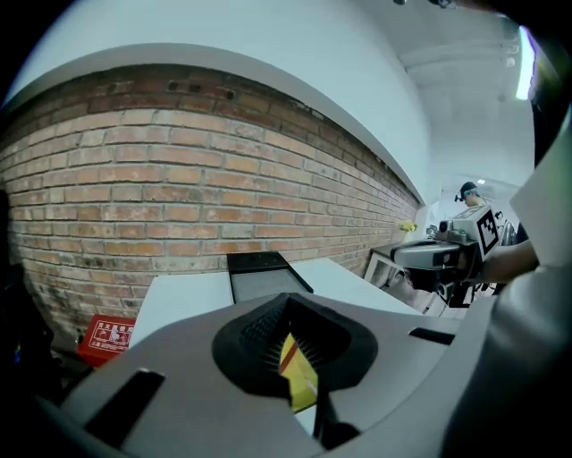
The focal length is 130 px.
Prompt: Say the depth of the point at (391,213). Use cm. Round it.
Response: 111

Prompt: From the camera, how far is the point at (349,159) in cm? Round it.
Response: 64

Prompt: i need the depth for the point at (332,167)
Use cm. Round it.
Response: 59

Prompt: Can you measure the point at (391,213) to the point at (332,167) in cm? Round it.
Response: 96

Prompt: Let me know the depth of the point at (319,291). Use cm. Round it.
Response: 44

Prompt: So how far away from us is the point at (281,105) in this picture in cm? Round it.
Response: 40

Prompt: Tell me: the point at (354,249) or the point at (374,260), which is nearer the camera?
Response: point at (354,249)

